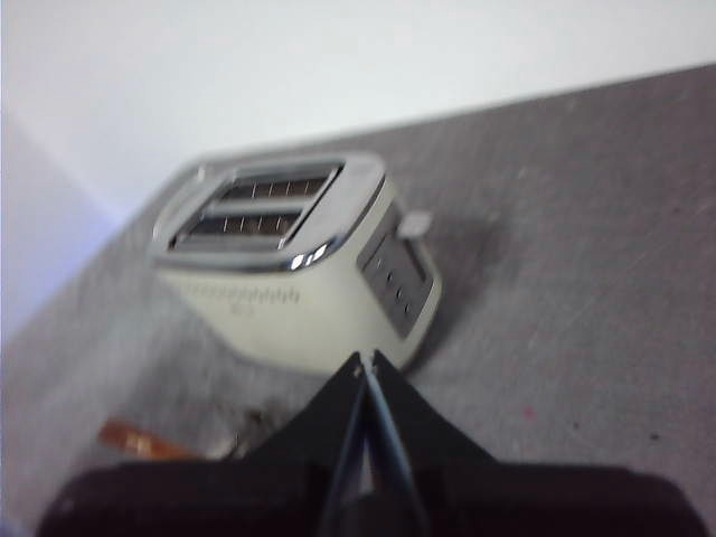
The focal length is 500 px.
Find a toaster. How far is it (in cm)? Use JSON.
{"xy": [299, 257], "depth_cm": 38.1}
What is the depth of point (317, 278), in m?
0.386
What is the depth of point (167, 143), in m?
1.211
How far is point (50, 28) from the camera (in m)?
1.063
